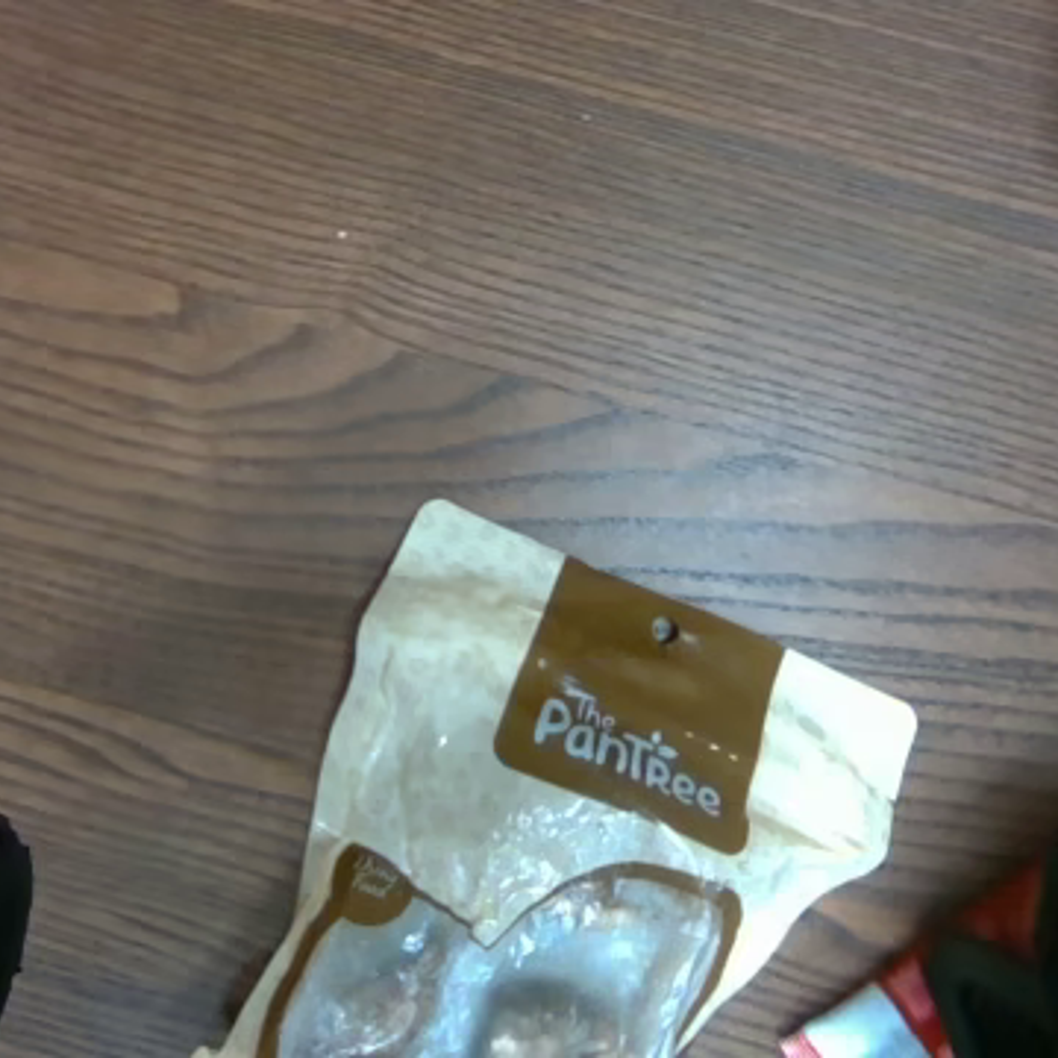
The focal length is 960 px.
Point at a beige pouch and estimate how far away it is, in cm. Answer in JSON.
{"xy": [612, 777], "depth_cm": 24.7}
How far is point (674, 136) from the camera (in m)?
0.293
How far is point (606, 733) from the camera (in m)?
0.252
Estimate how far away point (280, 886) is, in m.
0.272
